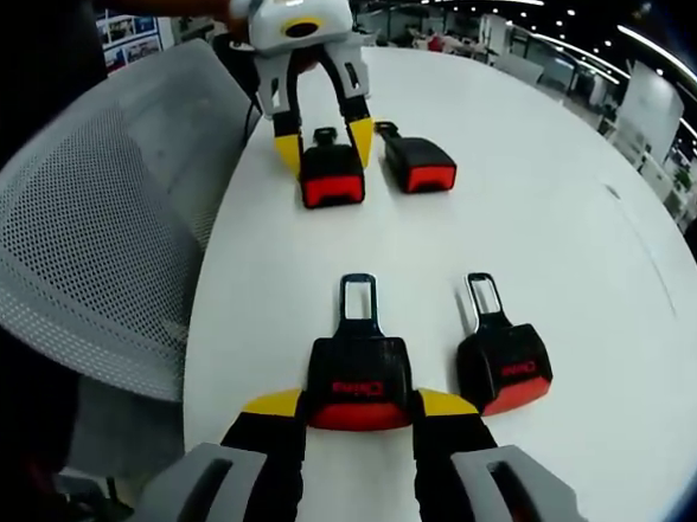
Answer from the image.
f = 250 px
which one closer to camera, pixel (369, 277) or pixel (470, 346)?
Pixel (470, 346)
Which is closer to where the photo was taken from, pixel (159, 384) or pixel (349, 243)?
Pixel (159, 384)
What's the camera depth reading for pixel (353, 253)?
18.5 centimetres
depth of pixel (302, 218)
20.8 centimetres
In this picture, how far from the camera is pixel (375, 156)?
26.4 centimetres
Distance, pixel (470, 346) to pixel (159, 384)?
19.2 centimetres
